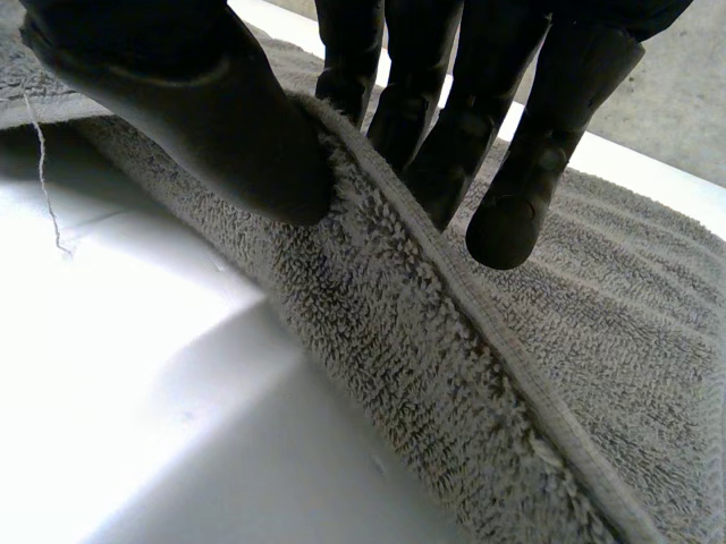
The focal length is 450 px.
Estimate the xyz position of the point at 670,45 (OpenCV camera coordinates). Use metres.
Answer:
(0.382, -0.273, 0.542)

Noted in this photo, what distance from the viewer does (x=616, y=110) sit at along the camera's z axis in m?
0.597

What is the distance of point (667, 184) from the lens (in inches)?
20.89

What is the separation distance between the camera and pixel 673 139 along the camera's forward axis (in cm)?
57.4

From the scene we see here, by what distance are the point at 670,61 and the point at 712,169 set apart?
14.6cm

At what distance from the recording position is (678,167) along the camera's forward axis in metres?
0.580

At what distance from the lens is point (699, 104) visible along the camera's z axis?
1.796ft

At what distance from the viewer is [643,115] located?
582 mm

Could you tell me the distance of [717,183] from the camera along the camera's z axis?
56.5 cm

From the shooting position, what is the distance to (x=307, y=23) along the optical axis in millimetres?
762

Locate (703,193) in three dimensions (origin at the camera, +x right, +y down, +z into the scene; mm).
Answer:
(415, -91, 533)

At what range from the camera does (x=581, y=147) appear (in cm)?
55.7

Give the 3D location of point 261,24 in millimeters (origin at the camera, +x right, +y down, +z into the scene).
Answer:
(-150, -376, 684)
